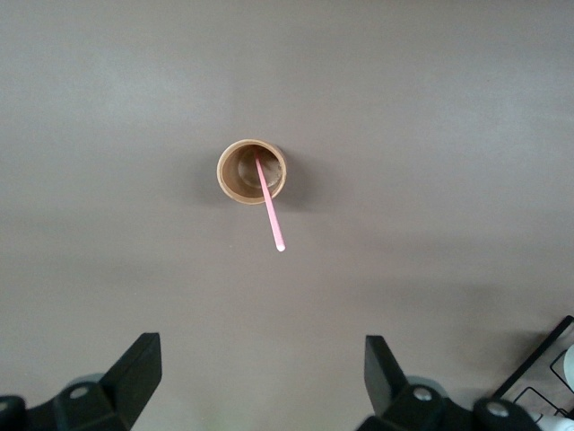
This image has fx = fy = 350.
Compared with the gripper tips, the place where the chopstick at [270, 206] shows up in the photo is higher.
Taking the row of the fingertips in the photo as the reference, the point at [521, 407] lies below it.
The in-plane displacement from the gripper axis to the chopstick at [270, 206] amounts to 0.3 inches left and 1.7 inches up.
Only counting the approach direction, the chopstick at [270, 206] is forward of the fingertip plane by 9.5 inches.
